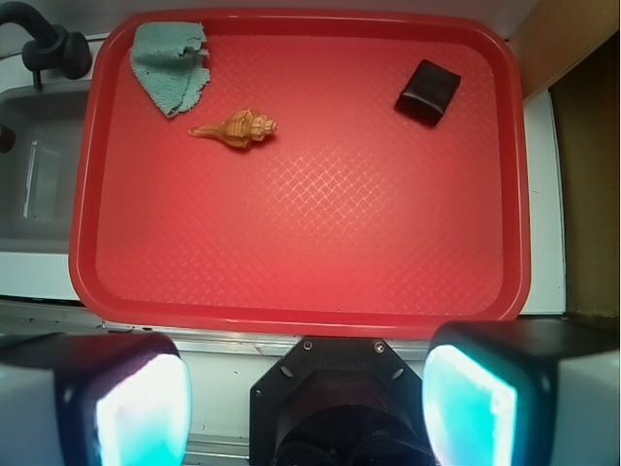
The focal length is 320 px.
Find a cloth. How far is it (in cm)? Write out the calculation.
Pixel: (171, 64)
Opposite edges: (132, 70), (205, 68)
Size in pixels = √((205 - 132)² + (70 - 68)²) = 73 px
Actual size ≈ 7.3 cm
Depth = focal length · actual size / size in pixels = 320 · 7.3 / 73 = 32.0 cm
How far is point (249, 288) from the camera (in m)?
0.297
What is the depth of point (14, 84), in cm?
33.3
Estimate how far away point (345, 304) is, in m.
0.295
